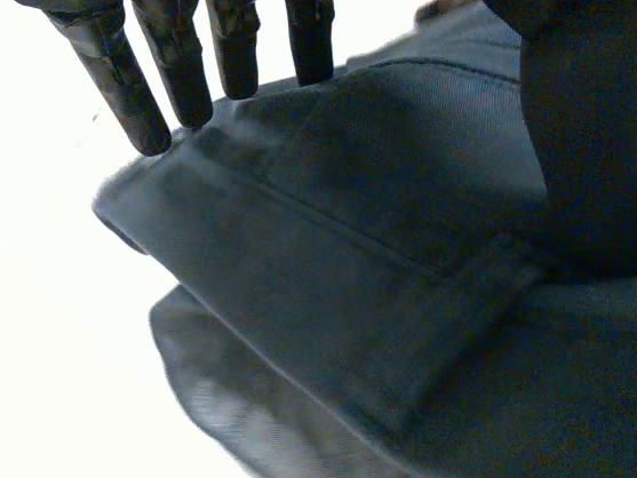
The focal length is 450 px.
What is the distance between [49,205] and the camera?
53.2 centimetres

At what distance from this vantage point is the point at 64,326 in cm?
52.9

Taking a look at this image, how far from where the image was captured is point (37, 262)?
20.76 inches

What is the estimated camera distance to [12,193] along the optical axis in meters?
0.509

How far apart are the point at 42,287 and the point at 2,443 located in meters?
0.222

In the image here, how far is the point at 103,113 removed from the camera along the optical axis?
1.841ft

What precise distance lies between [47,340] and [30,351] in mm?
23

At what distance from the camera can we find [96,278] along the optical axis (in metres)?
0.566

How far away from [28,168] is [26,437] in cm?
31.4

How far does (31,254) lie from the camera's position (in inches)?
20.59

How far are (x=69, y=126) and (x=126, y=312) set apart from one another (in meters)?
0.256

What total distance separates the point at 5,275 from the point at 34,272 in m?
0.029

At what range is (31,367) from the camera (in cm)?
46.7

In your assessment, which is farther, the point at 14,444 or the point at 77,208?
the point at 77,208

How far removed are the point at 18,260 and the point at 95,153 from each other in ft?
0.504

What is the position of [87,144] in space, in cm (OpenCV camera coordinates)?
(-28.4, -11.6, 55.2)

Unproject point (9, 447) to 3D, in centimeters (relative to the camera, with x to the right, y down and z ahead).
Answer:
(-23.5, 15.9, 33.9)

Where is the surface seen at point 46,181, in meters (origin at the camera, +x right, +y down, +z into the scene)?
(-0.321, -0.068, 0.529)

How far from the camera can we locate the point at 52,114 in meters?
0.529
